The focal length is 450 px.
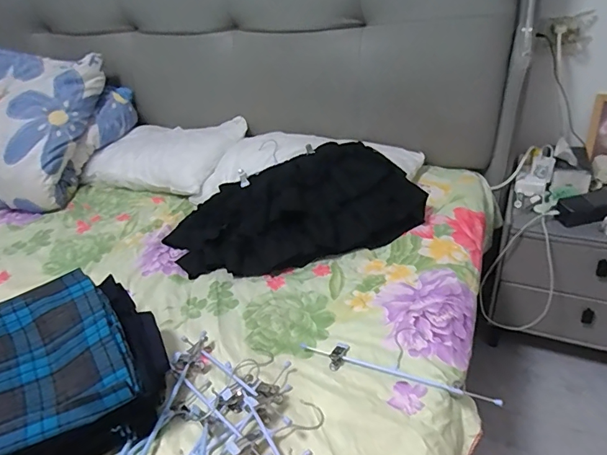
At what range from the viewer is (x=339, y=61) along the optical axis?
44.45 inches

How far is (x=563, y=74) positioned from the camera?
3.658 ft

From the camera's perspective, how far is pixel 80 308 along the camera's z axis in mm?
661

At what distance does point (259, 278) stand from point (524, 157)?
73.3 centimetres

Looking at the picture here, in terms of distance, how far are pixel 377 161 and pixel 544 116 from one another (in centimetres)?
55.0

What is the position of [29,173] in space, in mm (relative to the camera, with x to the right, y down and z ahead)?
(-695, -136, 1136)

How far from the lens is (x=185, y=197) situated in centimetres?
116.4

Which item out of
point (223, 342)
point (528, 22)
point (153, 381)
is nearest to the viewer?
point (153, 381)

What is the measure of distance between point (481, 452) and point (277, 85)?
40.43 inches

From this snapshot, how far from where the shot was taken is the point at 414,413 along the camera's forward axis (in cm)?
61.7

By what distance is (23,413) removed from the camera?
56.2cm

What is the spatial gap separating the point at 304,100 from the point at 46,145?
676 millimetres

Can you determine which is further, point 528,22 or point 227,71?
point 227,71

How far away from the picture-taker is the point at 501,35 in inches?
39.19

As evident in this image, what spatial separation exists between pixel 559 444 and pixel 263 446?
0.764 metres

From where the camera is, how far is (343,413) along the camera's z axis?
2.039ft

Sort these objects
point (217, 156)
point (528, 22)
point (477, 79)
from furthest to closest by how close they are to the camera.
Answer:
point (217, 156)
point (477, 79)
point (528, 22)

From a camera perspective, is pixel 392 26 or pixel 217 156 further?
pixel 217 156

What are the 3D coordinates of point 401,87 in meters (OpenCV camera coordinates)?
(0.244, -0.349, 1.117)

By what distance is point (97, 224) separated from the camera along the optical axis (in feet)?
3.684

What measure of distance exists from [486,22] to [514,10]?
57 mm

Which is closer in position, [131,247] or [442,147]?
[131,247]

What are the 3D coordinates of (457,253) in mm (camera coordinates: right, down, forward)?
(305, 51, 888)
